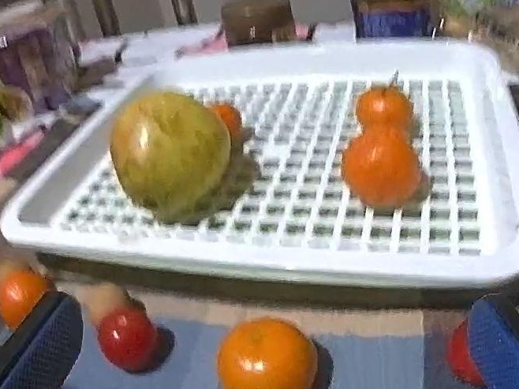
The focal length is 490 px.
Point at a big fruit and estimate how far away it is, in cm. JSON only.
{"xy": [170, 147], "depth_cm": 26.0}
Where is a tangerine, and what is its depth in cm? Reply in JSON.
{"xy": [266, 360], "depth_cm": 17.8}
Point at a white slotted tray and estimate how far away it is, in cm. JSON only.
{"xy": [477, 229], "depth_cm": 23.7}
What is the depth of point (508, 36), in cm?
37.7
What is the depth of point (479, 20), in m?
0.389
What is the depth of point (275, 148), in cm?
33.9
